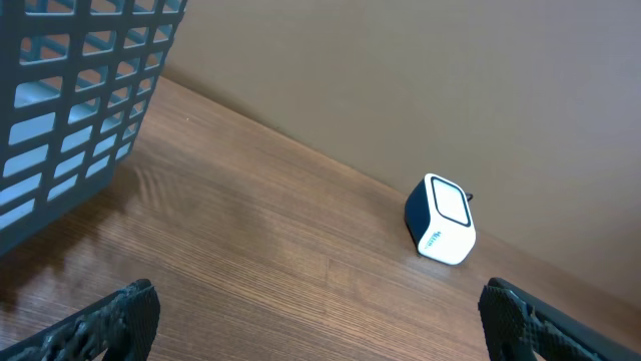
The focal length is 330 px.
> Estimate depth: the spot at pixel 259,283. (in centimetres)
31.5
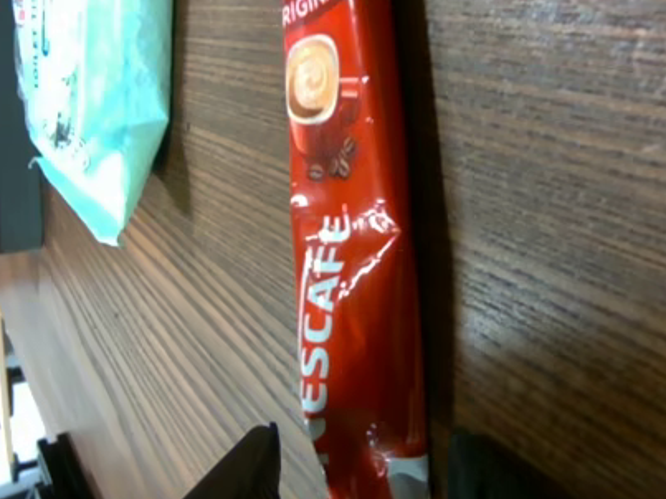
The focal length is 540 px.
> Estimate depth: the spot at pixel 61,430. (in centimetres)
42.1
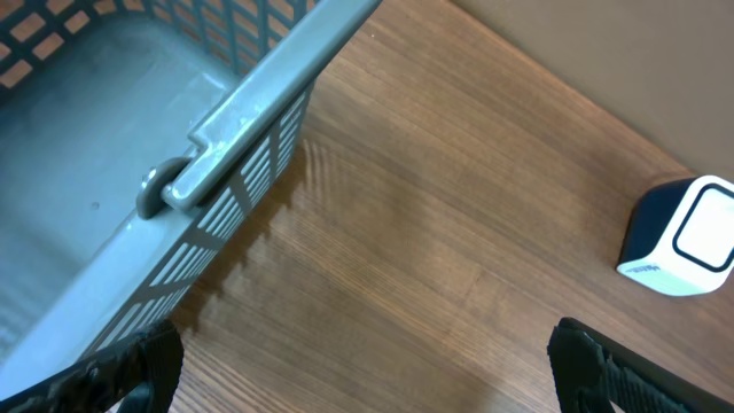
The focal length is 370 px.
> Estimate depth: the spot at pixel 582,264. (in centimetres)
44.3
